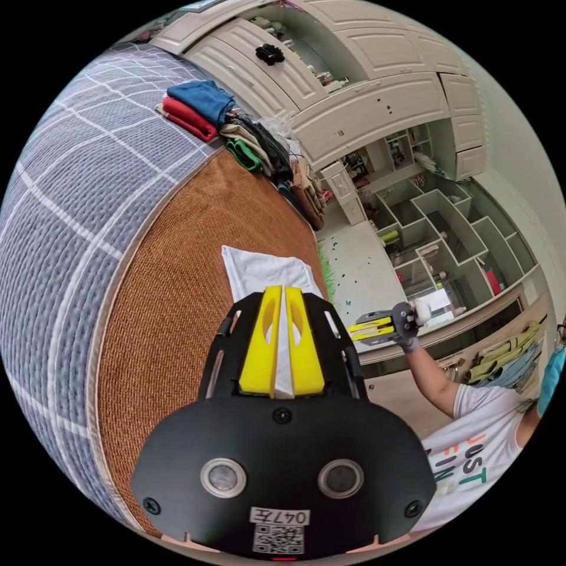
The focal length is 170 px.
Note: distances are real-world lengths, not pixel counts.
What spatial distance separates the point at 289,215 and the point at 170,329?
80.6 cm

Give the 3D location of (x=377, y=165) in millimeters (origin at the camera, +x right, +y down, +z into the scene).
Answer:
(1536, -2052, 2063)

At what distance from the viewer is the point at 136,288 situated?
18.2 centimetres

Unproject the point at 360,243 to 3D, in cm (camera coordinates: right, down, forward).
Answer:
(105.3, -63.0, 213.6)

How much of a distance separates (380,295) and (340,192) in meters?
1.30

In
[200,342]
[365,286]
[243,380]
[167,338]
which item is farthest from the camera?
[365,286]

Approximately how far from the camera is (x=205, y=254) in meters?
0.32

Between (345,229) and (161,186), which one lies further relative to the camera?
(345,229)

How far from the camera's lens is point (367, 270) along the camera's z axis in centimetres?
195.9

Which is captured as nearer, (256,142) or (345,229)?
(256,142)

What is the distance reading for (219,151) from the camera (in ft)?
1.61

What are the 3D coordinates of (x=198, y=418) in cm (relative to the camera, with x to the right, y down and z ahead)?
(-3.0, 4.5, 4.2)

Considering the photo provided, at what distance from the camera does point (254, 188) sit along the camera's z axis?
629mm

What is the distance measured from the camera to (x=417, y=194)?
193.1 cm

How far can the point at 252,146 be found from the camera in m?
0.59

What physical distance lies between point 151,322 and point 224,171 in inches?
22.05

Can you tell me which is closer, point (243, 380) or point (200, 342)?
point (243, 380)

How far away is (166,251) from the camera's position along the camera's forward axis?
0.24 metres

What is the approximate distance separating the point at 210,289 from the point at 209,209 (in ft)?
0.72

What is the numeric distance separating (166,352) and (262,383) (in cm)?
21.3

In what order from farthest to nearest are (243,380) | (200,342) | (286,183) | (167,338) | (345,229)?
(345,229) > (286,183) > (200,342) > (167,338) > (243,380)

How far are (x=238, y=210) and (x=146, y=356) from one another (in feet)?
1.54

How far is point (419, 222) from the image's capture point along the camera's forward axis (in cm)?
175.8
